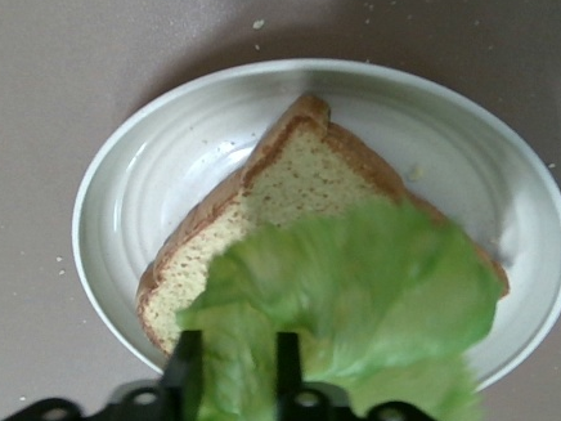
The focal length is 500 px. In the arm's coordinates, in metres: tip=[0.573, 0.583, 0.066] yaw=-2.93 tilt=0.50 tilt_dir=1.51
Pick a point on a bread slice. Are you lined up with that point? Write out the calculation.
Bread slice: pixel (285, 192)
Going straight down, the gripper lands at: (241, 362)
Gap right in the picture: about 0.008 m
Gap up in the picture: about 0.034 m
Picture right, in the arm's axes = (cos(yaw), sin(yaw)) = (cos(-2.93), sin(-2.93)) = (-0.978, -0.210)
Picture up, in the arm's axes = (-sin(yaw), cos(yaw)) = (0.210, -0.978)
Move = gap right * picture right + gap up * picture up = 0.008 * (-0.978, -0.210) + 0.034 * (0.210, -0.978) = (-0.001, -0.035) m
Goal = tip + move = (0.573, 0.583) + (-0.001, -0.035) = (0.572, 0.548) m
Distance to move = sqrt((-0.001)^2 + (-0.035)^2) = 0.035 m
Lined up (within 0.02 m)? 0.035 >= 0.02, so no
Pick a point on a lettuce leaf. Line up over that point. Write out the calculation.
Lettuce leaf: pixel (355, 301)
Going straight down, the gripper lands at: (241, 362)
Gap right in the picture: about 0.035 m
Gap up in the picture: about 0.025 m
Picture right, in the arm's axes = (cos(yaw), sin(yaw)) = (cos(-2.93), sin(-2.93)) = (-0.978, -0.210)
Picture up, in the arm's axes = (-sin(yaw), cos(yaw)) = (0.210, -0.978)
Move = gap right * picture right + gap up * picture up = 0.035 * (-0.978, -0.210) + 0.025 * (0.210, -0.978) = (-0.029, -0.032) m
Goal = tip + move = (0.573, 0.583) + (-0.029, -0.032) = (0.544, 0.551) m
Distance to move = sqrt((-0.029)^2 + (-0.032)^2) = 0.043 m
Lined up before moving (within 0.02 m)? 0.043 >= 0.02, so no
